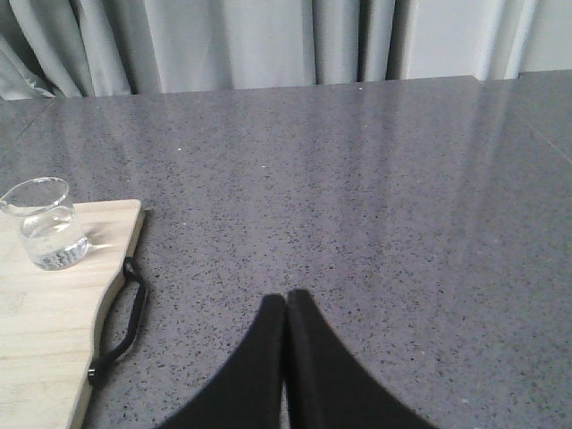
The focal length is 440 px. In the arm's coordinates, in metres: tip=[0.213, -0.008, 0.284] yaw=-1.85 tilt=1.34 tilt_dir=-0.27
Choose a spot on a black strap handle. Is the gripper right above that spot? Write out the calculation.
Black strap handle: pixel (136, 316)
Going straight down, the gripper lands: below the picture
Offset right in the picture ~ -0.122 m
Offset up in the picture ~ 0.147 m
Picture right, in the arm's axes = (cos(yaw), sin(yaw)) = (cos(-1.85), sin(-1.85)) = (-0.276, -0.961)
Picture up, in the arm's axes = (-sin(yaw), cos(yaw)) = (0.961, -0.276)
Move = offset right * picture right + offset up * picture up = -0.122 * (-0.276, -0.961) + 0.147 * (0.961, -0.276) = (0.175, 0.077) m
New position = tip + move = (0.213, -0.008) + (0.175, 0.077) = (0.388, 0.069) m
Distance to move = sqrt(0.175**2 + 0.077**2) = 0.191 m
Lined up (within 0.02 m)? 0.191 >= 0.02, so no
